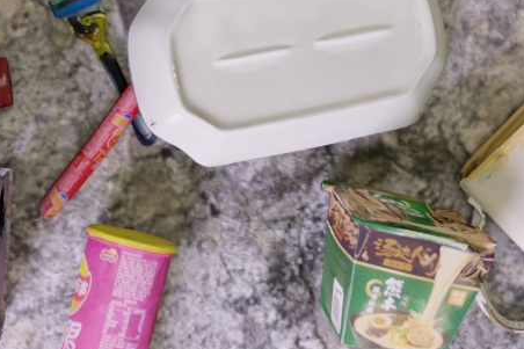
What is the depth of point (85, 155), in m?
0.83
